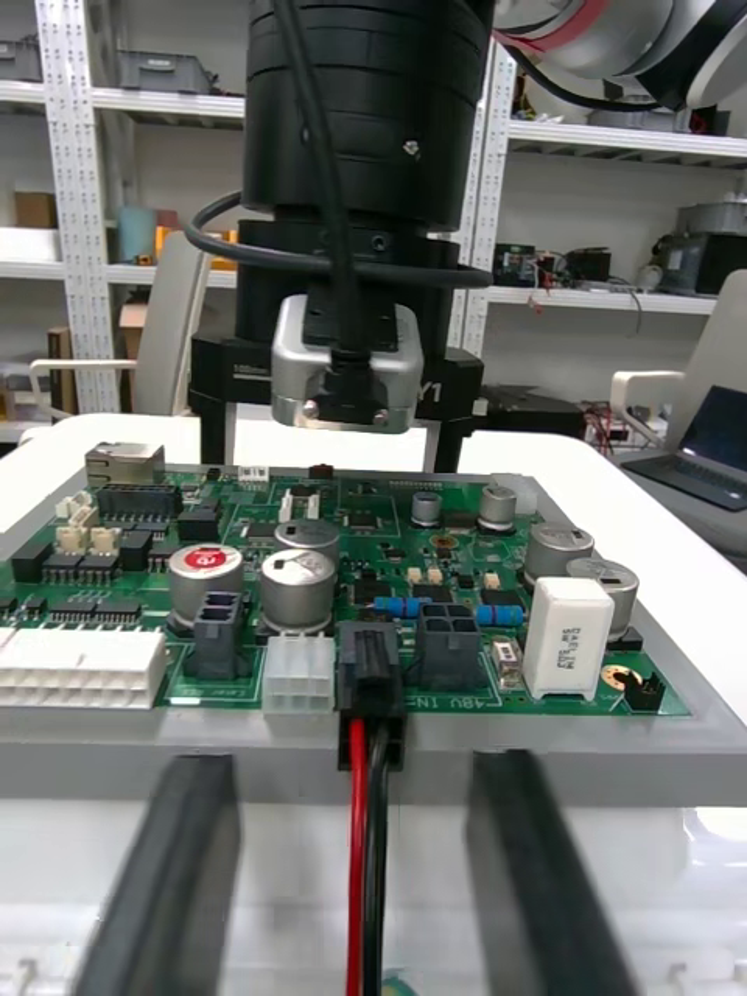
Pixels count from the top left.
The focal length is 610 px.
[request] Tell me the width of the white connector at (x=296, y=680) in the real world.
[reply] About 14 millimetres.
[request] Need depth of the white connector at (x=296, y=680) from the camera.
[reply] 120 millimetres.
